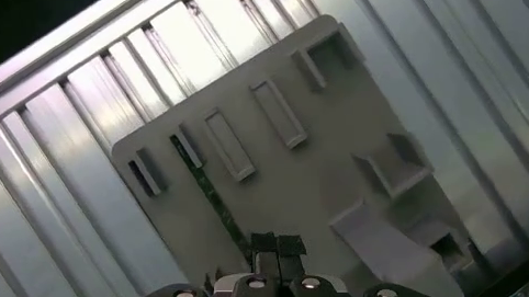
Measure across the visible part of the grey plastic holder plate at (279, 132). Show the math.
Actual size ≈ 20.4 cm
Edge pixels: (173, 254), (396, 121)
Apparent size = √((396 − 173)² + (254 − 121)²) = 260 px
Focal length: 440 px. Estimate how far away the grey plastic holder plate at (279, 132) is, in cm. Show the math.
Depth = focal length × actual size ÷ apparent size = 440 × 20.4 ÷ 260 = 34.5 cm
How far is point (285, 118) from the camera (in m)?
0.334
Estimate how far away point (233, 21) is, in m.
0.354
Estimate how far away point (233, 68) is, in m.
0.352
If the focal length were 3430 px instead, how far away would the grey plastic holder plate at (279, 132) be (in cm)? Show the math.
Depth = focal length × actual size ÷ apparent size = 3430 × 20.4 ÷ 260 = 269.1 cm
